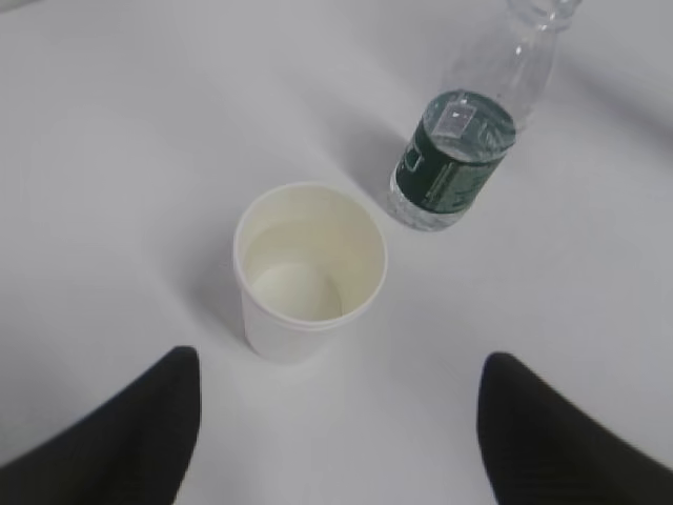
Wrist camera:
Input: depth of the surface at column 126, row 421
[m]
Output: 0.085 m
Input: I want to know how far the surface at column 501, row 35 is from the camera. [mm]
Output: 262 mm
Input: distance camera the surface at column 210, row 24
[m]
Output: 0.424 m
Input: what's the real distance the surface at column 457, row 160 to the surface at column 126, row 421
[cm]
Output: 25.0 cm
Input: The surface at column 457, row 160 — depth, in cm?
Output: 30.0 cm
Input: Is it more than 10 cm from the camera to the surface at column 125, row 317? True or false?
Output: True
